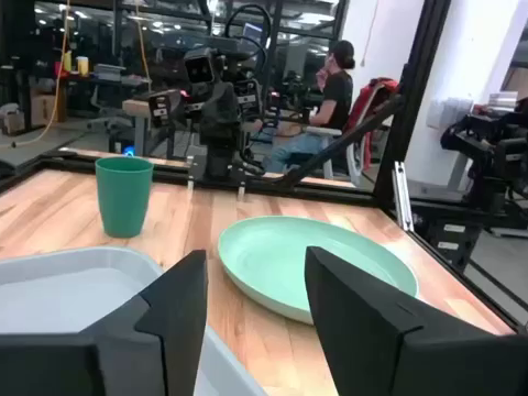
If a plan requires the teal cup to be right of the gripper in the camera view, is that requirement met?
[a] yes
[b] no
b
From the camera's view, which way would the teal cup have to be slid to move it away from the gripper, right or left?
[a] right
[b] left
b
